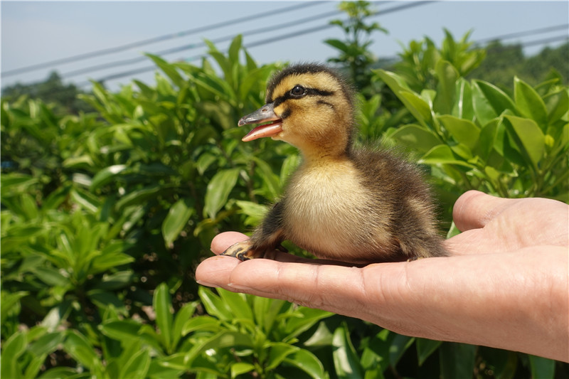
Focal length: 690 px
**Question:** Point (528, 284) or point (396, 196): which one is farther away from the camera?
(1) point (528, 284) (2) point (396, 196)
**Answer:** 2

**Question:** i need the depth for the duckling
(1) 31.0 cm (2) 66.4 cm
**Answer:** 1

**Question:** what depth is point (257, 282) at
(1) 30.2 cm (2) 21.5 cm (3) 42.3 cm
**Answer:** 1

